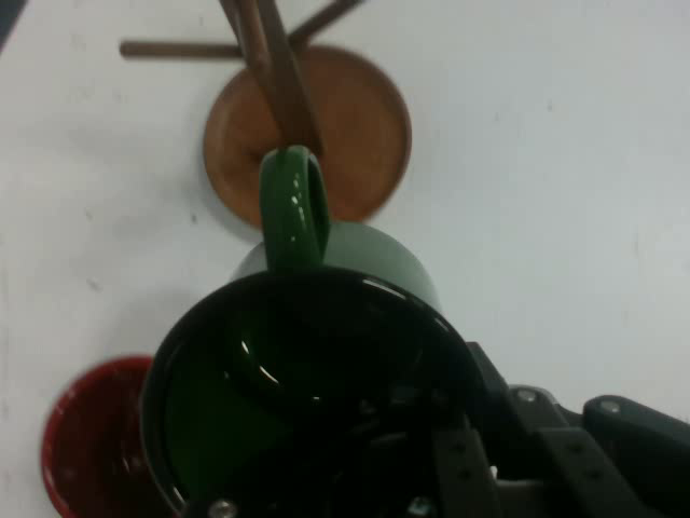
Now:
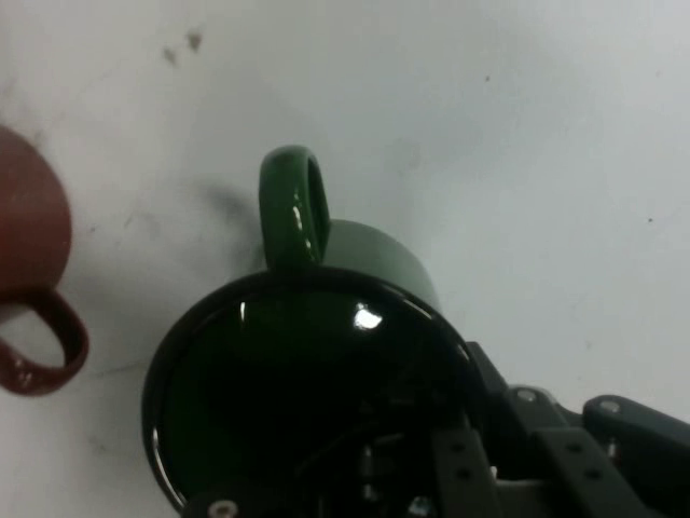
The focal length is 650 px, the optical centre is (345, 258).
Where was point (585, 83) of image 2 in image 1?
[558, 308]
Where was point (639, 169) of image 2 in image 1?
[606, 358]
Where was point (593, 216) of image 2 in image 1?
[583, 391]
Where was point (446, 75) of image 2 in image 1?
[471, 311]
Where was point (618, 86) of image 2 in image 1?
[578, 308]
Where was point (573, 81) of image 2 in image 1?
[549, 308]
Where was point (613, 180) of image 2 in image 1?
[591, 366]
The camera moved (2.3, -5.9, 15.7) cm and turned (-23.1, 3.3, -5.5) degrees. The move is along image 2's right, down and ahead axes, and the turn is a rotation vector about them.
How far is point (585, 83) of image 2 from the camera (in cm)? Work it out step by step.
In image 1: (558, 308)
Lens distortion: small
With the camera's turn undone = (558, 308) rotated by (23.1, -3.3, 5.5) degrees = (533, 60)
Disparity in x = 533 - 585 = -52 px
Pixels from centre = 533 - 345 = 188 px
Depth = (focal length * move right - pixels from centre * move ahead) / disparity = (650 * 2.3 - 188 * 15.7) / (-52) = (1495 - 2951.6) / (-52) = -1456.6 / (-52) = 28.0 cm
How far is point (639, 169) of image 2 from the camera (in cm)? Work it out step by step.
In image 1: (606, 358)
Lens distortion: small
With the camera's turn undone = (606, 358) rotated by (23.1, -3.3, 5.5) degrees = (568, 116)
Disparity in x = 568 - 639 = -71 px
Pixels from centre = 568 - 345 = 223 px
Depth = (focal length * move right - pixels from centre * move ahead) / disparity = (650 * 2.3 - 223 * 15.7) / (-71) = (1495 - 3501.1) / (-71) = -2006.1 / (-71) = 28.3 cm
